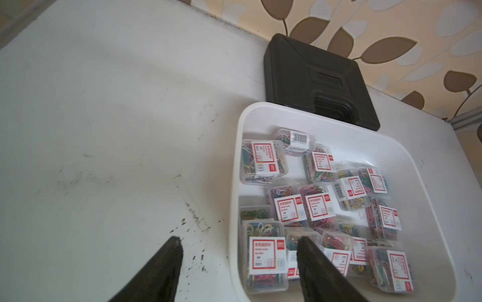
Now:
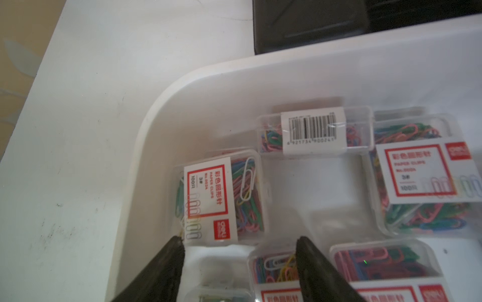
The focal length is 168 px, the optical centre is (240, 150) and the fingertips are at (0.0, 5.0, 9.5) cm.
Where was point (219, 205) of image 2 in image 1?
[270, 158]
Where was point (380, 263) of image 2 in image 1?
[312, 190]
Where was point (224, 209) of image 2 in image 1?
[272, 160]
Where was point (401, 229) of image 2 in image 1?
[318, 181]
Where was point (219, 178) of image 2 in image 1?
[269, 148]
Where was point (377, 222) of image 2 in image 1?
[311, 178]
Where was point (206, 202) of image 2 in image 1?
[264, 156]
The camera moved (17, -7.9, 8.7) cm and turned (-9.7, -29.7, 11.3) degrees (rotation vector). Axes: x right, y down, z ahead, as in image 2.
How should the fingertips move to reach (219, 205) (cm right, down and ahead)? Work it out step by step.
In image 1: (270, 158)
Lens distortion: small
Corrected for the turn = (270, 158) rotated by (9.7, 29.7, -11.3) degrees = (379, 109)
Disparity in x = 379 - 219 = 160 px
Pixels from centre = 379 - 240 = 139 px
Depth = (focal length · move right - pixels from centre · move ahead) / disparity = (168 · 17 - 139 · 8.7) / 160 = (2856 - 1209.3) / 160 = 1646.7 / 160 = 10.3 cm
Right of the camera ≈ -1.3 cm
Down from the camera ≈ 3.1 cm
Offset = (right, down, depth) - fingertips = (-1.3, 3.1, 10.3) - (0.0, 5.0, 9.5) = (-1.3, -1.9, 0.8) cm
Is that point where the fingertips would close? no
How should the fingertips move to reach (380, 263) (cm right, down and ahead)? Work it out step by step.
In image 1: (312, 190)
Lens distortion: small
Corrected for the turn = (312, 190) rotated by (9.7, 29.7, -11.3) degrees = (466, 140)
Disparity in y = 140 - 263 = -123 px
Pixels from centre = 140 - 150 = -10 px
Depth = (focal length · move down - pixels from centre · move ahead) / disparity = (168 · (-7.9) - (-10) · 8.7) / (-123) = (-1327.2 - (-87)) / (-123) = -1240.2 / (-123) = 10.1 cm
Right of the camera ≈ 8.4 cm
Down from the camera ≈ 6.4 cm
Offset = (right, down, depth) - fingertips = (8.4, 6.4, 10.1) - (0.0, 5.0, 9.5) = (8.4, 1.4, 0.6) cm
Is that point where the fingertips would close? no
